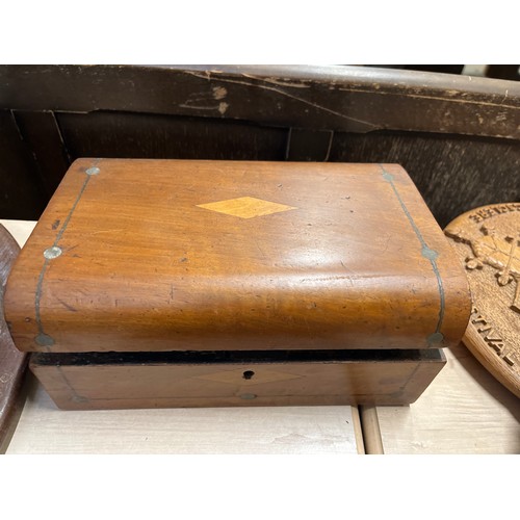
[request] Along its longest axis, how long is the box base (centimeters)? Reply in plain English.
[reply] Estimated 28.3 centimetres.
[request] Along whichever side is longest, how long is the box lid at (236, 259) (centimeters)? Reply in plain English.
[reply] It's 29.2 centimetres long.
[request] i need the depth for the box lid at (236, 259)
(Unit: centimeters) Reply in plain English.
[reply] It's about 45.6 centimetres away.
[request] How far is the box base from me, looking through this camera (centimeters)? Reply in plain English.
[reply] That's 48.8 centimetres.
